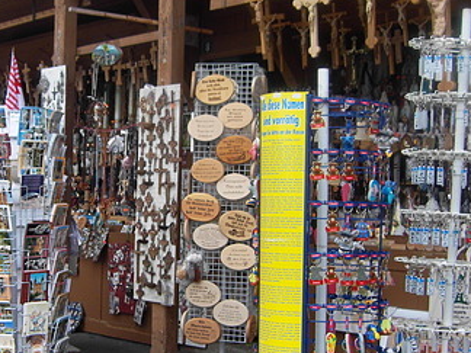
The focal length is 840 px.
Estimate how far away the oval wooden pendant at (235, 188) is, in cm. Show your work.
Edge pixels: (215, 186), (251, 186)
True size ≈ 28.3 cm
Apparent size = 251 − 215 = 36 px
Depth = focal length × true size / apparent size = 840 × 28.3 / 36 = 660.3 cm
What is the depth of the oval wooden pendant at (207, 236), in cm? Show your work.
Edge pixels: (192, 238), (227, 238)
True size ≈ 28.2 cm
Apparent size = 227 − 192 = 35 px
Depth = focal length × true size / apparent size = 840 × 28.2 / 35 = 676.8 cm
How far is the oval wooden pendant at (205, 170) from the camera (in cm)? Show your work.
Edge pixels: (189, 170), (224, 170)
True size ≈ 28.0 cm
Apparent size = 224 − 189 = 35 px
Depth = focal length × true size / apparent size = 840 × 28.0 / 35 = 672.0 cm
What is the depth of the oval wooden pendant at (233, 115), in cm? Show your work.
Edge pixels: (217, 115), (254, 115)
True size ≈ 28.7 cm
Apparent size = 254 − 217 = 37 px
Depth = focal length × true size / apparent size = 840 × 28.7 / 37 = 651.6 cm
